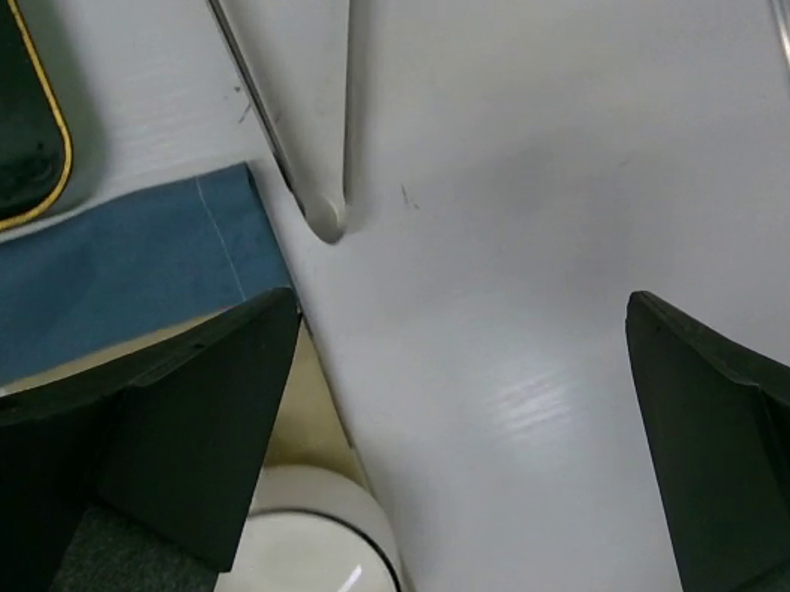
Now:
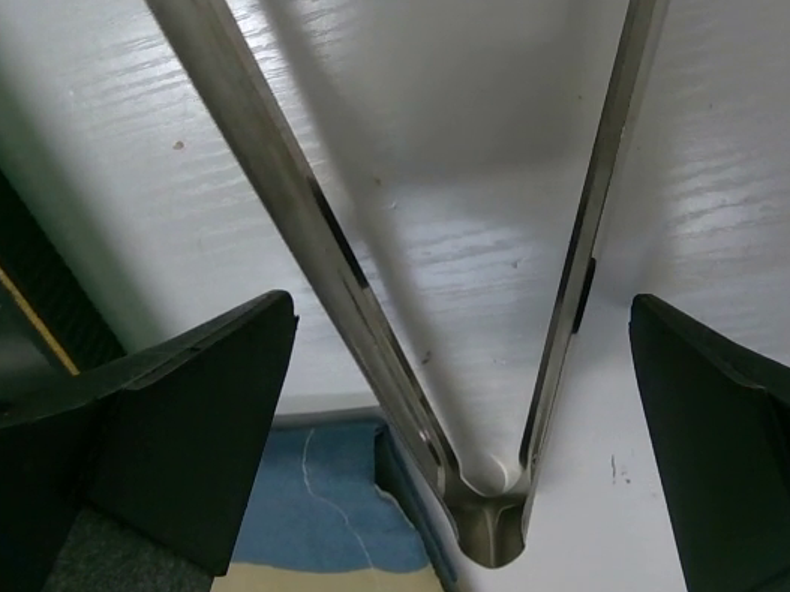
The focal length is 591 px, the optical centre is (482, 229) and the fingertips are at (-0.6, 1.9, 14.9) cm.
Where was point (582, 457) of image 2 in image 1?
[384, 190]
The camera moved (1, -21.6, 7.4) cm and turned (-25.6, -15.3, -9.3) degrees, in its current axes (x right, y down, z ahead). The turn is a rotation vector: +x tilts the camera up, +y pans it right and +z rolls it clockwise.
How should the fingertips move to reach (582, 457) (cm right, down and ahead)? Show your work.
Same point in image 1: (384, 190)
Lens distortion: small
With the camera's turn undone = (384, 190) rotated by (25.6, 15.3, 9.3) degrees = (575, -107)
Parallax in y = -107 − 457 = -564 px
Pixels from centre = -107 − 229 = -336 px
Depth = (focal length × move down − pixels from centre × move ahead) / parallax = (591 × (-21.6) − (-336) × 7.4) / (-564) = (-12765.6 − (-2486.4)) / (-564) = -10279.2 / (-564) = 18.2 cm
Right of the camera = (x − centre x) × depth / focal length = (582 − 482) × 18.2 / 591 = 3.1 cm
Down from the camera = (y − centre y) × depth / focal length = (457 − 229) × 18.2 / 591 = 7.0 cm
Offset = (right, down, depth) − fingertips = (3.1, 7.0, 18.2) − (-0.6, 1.9, 14.9) = (3.7, 5.1, 3.3) cm
Would the fingertips close on that exact spot? no
